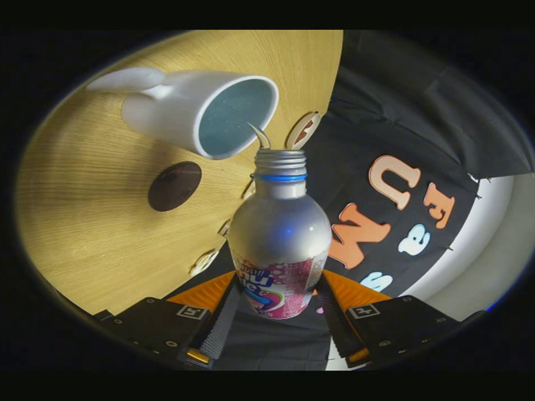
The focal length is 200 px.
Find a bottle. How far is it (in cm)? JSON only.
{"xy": [280, 227], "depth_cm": 9.5}
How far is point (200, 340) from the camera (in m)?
0.06
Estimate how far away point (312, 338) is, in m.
0.74
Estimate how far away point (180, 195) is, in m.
0.36
